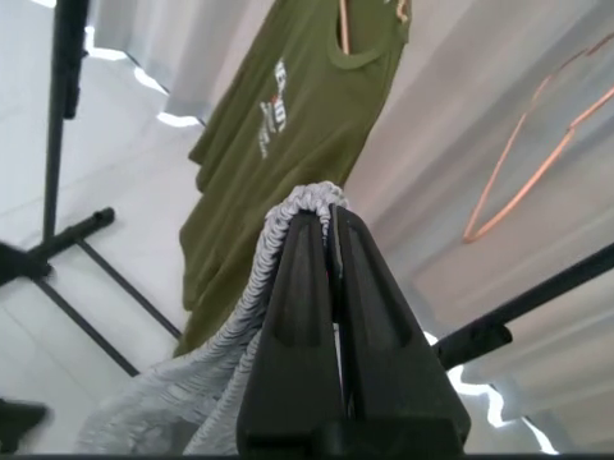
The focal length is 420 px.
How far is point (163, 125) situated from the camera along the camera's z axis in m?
1.450

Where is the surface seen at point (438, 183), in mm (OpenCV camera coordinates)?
(361, -130, 1160)

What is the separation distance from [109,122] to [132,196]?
0.311 m

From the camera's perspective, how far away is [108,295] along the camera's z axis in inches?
39.99

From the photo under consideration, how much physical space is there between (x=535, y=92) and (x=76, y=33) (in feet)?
3.065

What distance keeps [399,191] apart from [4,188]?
3.514ft

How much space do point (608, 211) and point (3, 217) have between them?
148.9 cm

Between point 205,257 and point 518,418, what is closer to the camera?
point 205,257

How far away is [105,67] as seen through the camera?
4.826 feet

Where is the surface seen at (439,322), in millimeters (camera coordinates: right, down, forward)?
(451, 317, 1432)

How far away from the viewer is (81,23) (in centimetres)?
60.5

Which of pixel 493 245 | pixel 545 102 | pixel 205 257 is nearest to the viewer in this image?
pixel 205 257

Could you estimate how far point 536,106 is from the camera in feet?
3.184

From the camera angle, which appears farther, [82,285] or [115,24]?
[115,24]

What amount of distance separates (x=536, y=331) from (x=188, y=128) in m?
1.339

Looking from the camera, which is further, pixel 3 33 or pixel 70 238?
pixel 3 33

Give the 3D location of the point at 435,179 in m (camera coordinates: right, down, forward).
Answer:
(0.352, -0.140, 1.154)

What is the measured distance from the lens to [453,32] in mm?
991

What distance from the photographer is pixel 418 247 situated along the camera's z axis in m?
1.262

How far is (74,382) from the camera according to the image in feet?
2.891

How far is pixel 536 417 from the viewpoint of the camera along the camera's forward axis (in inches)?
56.02

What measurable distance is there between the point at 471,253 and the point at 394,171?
0.336 meters

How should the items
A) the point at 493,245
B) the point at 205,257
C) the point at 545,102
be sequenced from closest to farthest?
the point at 205,257 → the point at 545,102 → the point at 493,245
